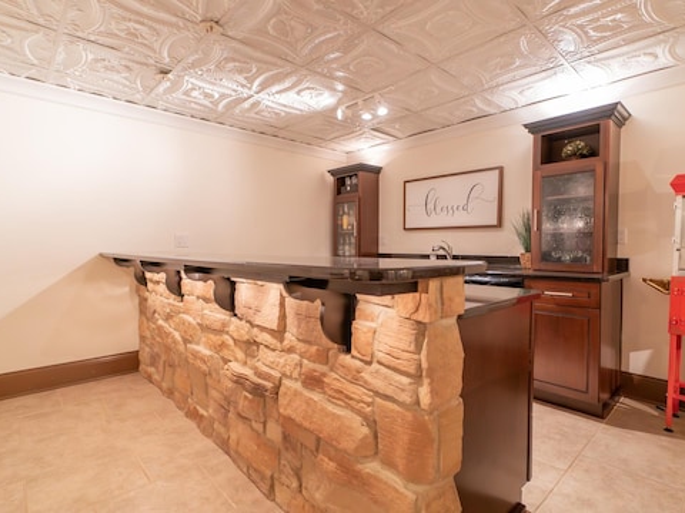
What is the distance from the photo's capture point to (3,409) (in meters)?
2.58

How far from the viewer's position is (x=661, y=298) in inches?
105

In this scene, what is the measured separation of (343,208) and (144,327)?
2611 millimetres

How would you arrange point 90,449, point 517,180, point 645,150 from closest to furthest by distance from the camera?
1. point 90,449
2. point 645,150
3. point 517,180

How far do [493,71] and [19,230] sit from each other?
3647mm

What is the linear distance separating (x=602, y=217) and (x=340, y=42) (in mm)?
2130

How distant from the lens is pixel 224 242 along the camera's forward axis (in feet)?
13.0

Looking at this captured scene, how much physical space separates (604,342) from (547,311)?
1.28 ft

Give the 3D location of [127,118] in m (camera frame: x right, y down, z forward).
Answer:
(-1.87, -1.20, 3.30)

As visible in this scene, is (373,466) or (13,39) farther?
(13,39)

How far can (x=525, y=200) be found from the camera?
3.37 m

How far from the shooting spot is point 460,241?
387 cm

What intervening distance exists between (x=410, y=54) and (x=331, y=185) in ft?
8.50

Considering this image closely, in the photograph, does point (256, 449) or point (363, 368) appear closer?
point (363, 368)

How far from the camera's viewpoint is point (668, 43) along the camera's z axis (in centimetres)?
222

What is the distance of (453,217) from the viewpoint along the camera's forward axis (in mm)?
3904

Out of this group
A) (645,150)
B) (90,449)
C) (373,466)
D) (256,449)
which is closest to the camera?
(373,466)

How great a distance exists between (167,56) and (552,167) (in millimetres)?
2836

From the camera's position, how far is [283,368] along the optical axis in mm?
1487

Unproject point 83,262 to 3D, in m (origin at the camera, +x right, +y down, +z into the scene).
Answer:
(-2.12, 0.05, 3.10)

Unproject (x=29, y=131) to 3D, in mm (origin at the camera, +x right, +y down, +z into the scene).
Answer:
(-2351, -939, 2848)

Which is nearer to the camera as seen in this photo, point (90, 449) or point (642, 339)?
point (90, 449)

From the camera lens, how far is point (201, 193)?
378cm
